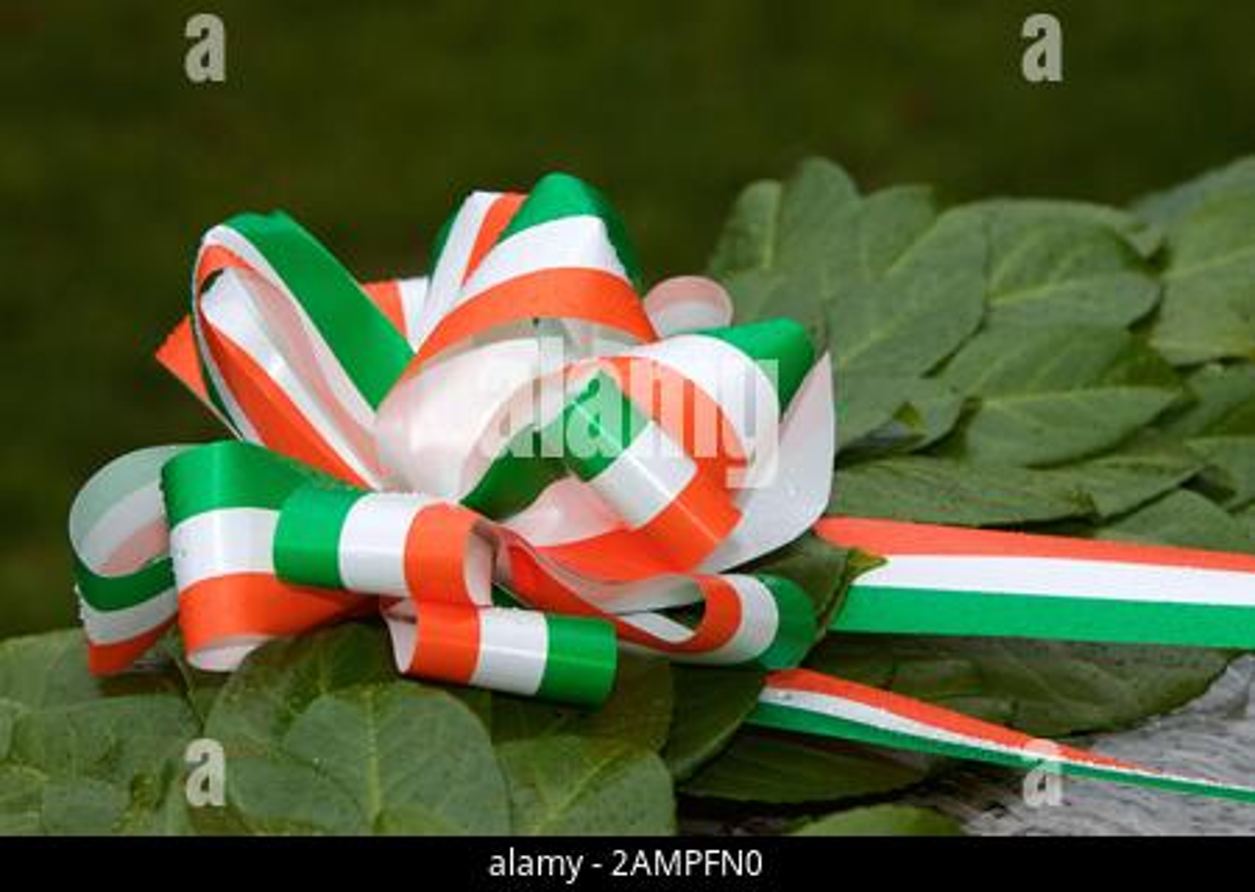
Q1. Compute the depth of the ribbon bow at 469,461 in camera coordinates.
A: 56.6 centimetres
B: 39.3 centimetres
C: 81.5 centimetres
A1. C

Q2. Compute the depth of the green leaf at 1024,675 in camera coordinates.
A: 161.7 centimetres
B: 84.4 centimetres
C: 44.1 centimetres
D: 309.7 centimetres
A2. B

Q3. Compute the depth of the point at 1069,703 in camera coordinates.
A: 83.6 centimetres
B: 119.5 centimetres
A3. A

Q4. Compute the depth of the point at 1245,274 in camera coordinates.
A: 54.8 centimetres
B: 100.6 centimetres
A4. B

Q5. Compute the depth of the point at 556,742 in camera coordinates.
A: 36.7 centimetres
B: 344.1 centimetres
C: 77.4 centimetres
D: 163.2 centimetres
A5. C

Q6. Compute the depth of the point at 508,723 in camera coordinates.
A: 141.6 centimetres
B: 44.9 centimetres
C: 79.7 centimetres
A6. C

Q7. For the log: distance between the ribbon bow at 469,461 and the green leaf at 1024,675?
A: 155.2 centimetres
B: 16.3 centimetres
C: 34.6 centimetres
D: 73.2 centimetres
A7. B

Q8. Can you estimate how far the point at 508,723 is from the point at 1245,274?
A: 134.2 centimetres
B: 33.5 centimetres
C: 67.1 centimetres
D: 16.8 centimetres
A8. B

